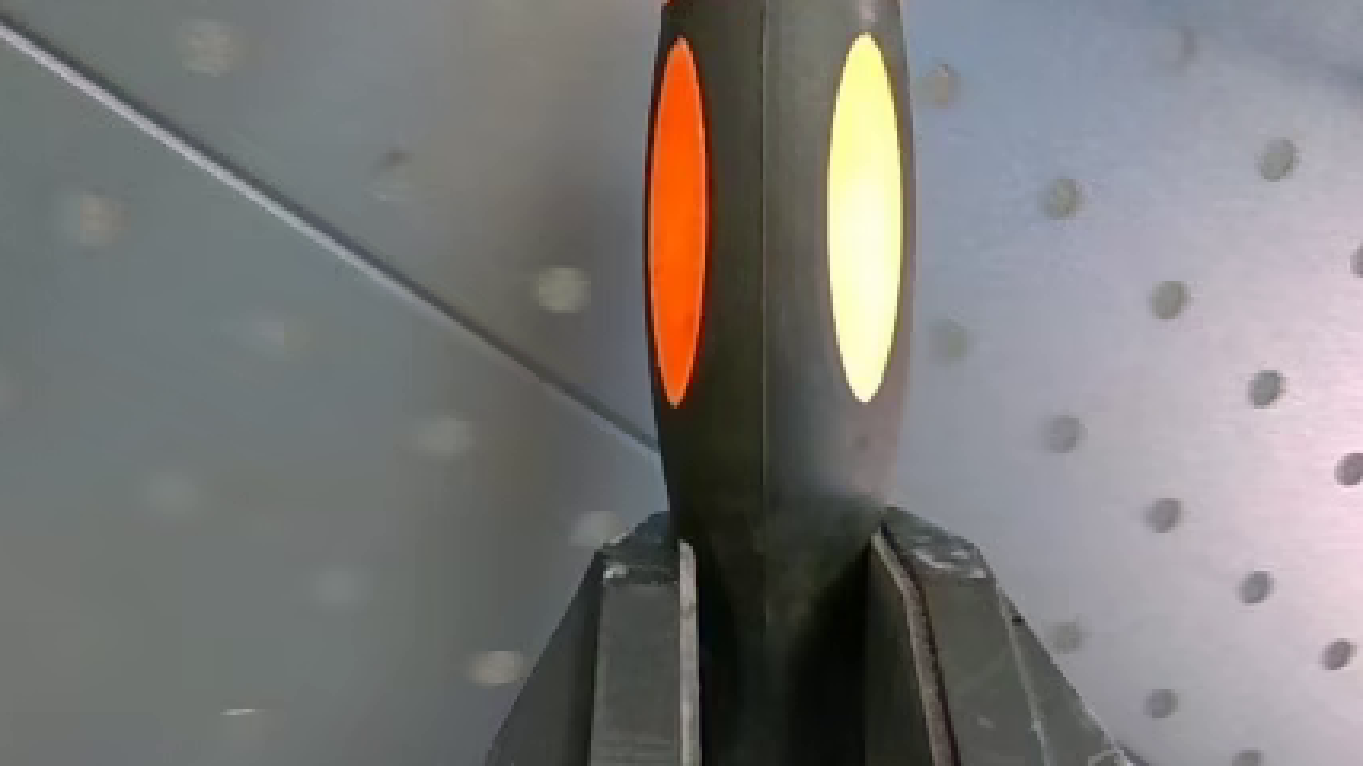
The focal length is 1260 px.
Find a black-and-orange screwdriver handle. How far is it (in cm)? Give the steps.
Position in the image: (780, 116)
Opposite edges: (652, 368), (904, 368)
Size in pixels = 904 - 652 = 252 px
Real size: about 2.3 cm
Distance = focal length * real size / size in pixels = 1260 * 2.3 / 252 = 11.5 cm
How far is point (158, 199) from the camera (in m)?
0.14
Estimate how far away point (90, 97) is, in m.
0.14
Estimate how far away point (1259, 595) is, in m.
0.20
